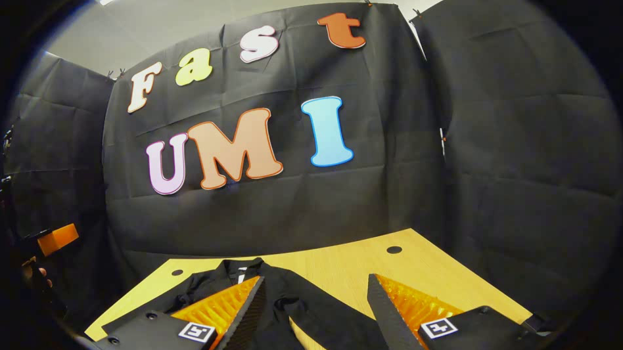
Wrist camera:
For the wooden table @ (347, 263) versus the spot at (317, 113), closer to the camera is the wooden table @ (347, 263).
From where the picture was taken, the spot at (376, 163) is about 80 cm away.
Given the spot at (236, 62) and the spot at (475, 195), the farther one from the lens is the spot at (236, 62).
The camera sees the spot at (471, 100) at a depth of 65 cm.
